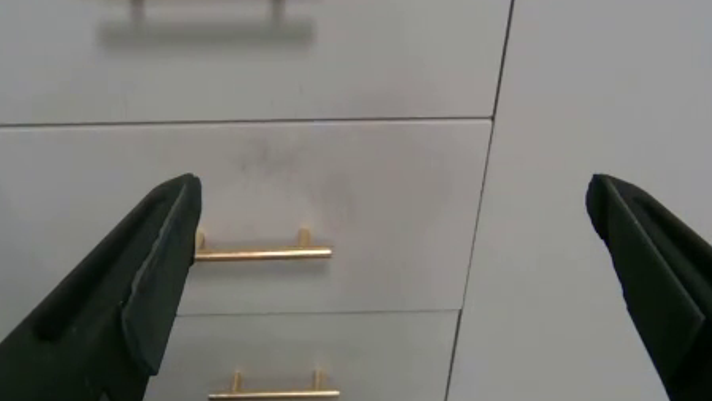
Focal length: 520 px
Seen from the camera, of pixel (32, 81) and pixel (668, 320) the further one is pixel (32, 81).
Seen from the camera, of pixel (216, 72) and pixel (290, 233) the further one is pixel (290, 233).
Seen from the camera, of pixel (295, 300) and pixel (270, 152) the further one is pixel (295, 300).
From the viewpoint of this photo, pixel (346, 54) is 378 mm away.
